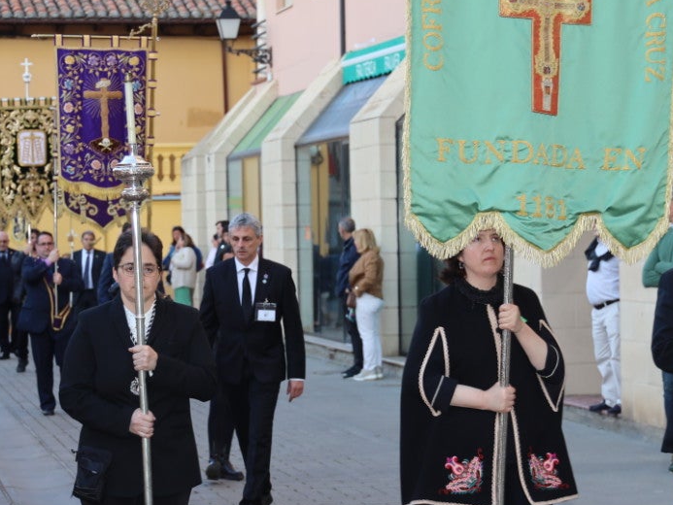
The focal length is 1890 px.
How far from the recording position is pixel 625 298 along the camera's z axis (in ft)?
48.3

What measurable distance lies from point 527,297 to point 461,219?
38 cm

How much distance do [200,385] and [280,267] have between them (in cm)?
490

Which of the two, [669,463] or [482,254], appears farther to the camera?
[669,463]

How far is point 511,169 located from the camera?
6.96 metres

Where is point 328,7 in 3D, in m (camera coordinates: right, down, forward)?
(-0.11, -3.45, 26.52)

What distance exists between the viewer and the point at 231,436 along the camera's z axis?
12.5 m

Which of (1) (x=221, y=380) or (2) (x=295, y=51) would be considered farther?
(2) (x=295, y=51)

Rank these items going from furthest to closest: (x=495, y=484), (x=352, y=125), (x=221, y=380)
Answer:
(x=352, y=125)
(x=221, y=380)
(x=495, y=484)

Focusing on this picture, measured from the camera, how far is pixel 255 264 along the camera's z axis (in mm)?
11692

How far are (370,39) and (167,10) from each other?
1836cm

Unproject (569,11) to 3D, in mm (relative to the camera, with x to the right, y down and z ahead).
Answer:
(875, -906, 7092)

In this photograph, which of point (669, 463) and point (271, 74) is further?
point (271, 74)

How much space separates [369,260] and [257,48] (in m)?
10.7

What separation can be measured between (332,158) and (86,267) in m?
6.28

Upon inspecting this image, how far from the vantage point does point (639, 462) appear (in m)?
13.4

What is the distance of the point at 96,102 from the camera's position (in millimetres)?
24390

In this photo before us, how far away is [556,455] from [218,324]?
5.35 metres

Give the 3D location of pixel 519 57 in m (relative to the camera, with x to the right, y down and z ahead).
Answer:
(0.68, -0.72, 7.00)

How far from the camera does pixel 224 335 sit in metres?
11.6

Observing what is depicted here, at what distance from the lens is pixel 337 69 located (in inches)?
1007

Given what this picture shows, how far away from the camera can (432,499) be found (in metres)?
6.49

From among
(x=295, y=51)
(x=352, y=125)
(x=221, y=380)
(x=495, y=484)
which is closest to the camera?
(x=495, y=484)
